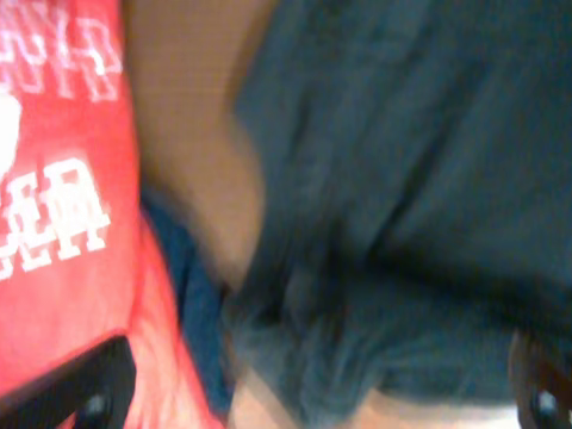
Operator: How far does the spot at pixel (228, 323) sit from the spot at pixel (339, 86) in cm?
Robot: 19.7
Operator: Tell me whether the spot at pixel (228, 323) is closer to the camera than the spot at pixel (564, 64). (Y/N)
Robot: N
Operator: Distance of the spot at pixel (417, 395) relative to the spot at pixel (374, 344) in cm?
Robot: 5.6
Operator: What distance separates the spot at pixel (339, 86) from the camera in cm?
Robot: 27.0
Operator: How much distance separates the camera from the spot at pixel (374, 344) in cm?
Robot: 27.4
Operator: distance from camera to the spot at pixel (140, 379) in cm?
Robot: 31.0
